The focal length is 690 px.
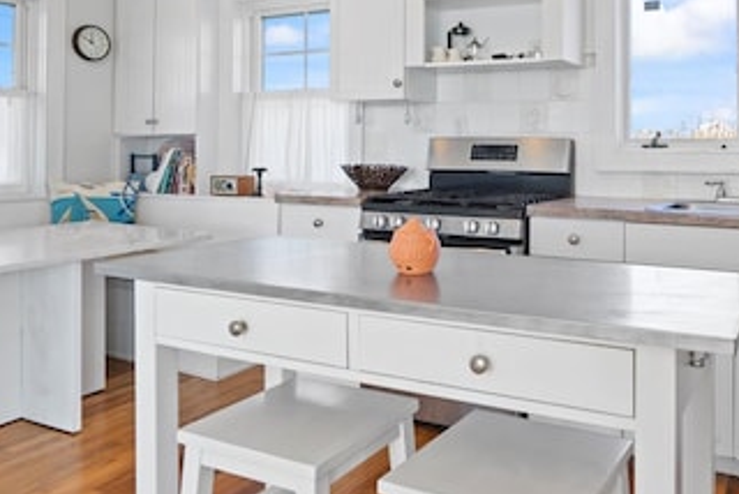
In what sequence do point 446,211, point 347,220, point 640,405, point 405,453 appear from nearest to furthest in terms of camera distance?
point 640,405 < point 405,453 < point 446,211 < point 347,220

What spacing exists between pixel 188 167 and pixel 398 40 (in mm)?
1704

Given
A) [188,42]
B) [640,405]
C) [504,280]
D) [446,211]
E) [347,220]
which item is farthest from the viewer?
[188,42]

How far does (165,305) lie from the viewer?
1641 mm

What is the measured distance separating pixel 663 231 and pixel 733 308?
4.39 ft

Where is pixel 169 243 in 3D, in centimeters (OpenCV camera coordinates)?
(-86, -3, 337)

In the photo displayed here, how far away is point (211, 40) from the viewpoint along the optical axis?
14.4 ft

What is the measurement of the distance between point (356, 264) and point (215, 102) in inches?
120

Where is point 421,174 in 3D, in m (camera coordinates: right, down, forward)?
(0.29, -0.40, 3.73)

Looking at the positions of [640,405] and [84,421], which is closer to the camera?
[640,405]

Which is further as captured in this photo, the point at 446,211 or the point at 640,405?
the point at 446,211

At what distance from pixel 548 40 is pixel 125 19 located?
2874 millimetres

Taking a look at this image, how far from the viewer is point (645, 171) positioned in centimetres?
300

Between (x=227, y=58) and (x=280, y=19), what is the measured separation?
402mm

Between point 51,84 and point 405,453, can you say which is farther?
point 51,84

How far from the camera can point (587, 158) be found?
3.15 metres

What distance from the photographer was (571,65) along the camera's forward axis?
309 centimetres

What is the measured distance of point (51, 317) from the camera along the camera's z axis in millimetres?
3265

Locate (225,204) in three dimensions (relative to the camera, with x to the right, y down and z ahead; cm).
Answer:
(-74, -25, 396)

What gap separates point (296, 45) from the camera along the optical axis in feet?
14.0

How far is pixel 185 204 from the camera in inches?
165

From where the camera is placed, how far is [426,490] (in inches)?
48.4

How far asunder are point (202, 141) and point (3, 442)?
6.19 feet
